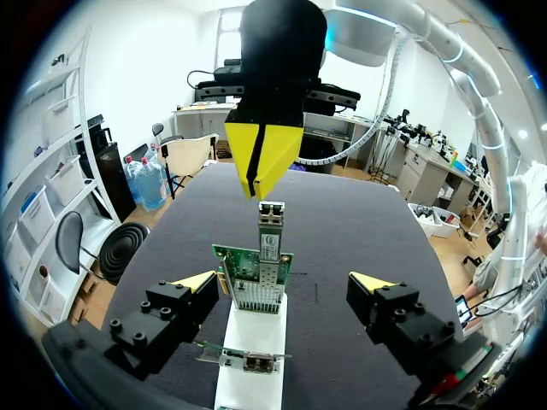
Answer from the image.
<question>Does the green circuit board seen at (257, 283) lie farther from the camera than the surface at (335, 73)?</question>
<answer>no</answer>
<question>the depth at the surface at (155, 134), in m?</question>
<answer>1.626</answer>
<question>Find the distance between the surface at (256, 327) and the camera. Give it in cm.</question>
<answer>20.3</answer>
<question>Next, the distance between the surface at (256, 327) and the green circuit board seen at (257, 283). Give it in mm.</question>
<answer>98</answer>
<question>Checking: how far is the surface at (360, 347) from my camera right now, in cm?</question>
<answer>18.6</answer>
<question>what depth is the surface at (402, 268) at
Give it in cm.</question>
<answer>30.2</answer>
